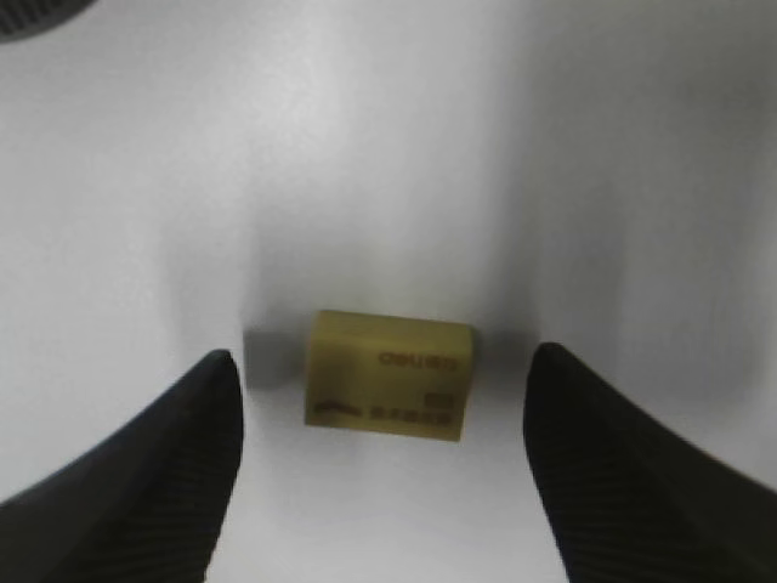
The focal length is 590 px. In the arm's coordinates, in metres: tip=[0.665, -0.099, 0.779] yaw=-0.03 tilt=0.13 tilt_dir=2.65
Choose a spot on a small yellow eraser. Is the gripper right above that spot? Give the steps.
Small yellow eraser: pixel (390, 374)
Going straight down, the gripper lands at: (385, 394)
Error right in the picture ≈ 0.002 m
Error up in the picture ≈ 0.008 m
Picture right, in the arm's axes = (cos(yaw), sin(yaw)) = (cos(-0.03), sin(-0.03)) = (1.000, -0.030)
Picture up, in the arm's axes = (-sin(yaw), cos(yaw)) = (0.030, 1.000)
Move = error right × picture right + error up × picture up = 0.002 × (1.000, -0.030) + 0.008 × (0.030, 1.000) = (0.002, 0.008) m
Target = tip + move = (0.665, -0.099) + (0.002, 0.008) = (0.667, -0.091) m
Length of the move = √(0.002² + 0.008²) = 0.008 m
Lined up (within 0.02 m)? 0.008 < 0.02, so yes
